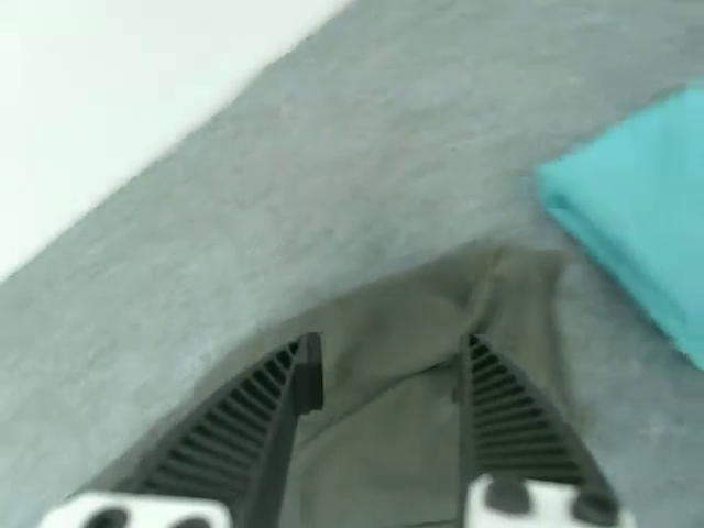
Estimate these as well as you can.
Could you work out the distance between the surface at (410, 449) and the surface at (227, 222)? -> 21.5cm
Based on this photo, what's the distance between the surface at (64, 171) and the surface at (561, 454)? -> 42.5cm
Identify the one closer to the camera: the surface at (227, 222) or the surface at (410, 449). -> the surface at (410, 449)
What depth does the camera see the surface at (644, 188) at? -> 31.9cm
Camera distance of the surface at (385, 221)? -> 37.0cm
